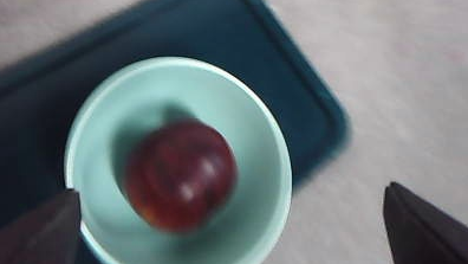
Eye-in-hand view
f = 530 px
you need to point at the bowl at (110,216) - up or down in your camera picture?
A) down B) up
A
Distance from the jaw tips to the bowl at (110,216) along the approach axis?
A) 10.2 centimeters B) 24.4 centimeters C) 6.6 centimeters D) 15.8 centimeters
D
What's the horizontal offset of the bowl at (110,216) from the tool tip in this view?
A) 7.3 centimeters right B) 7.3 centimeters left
B
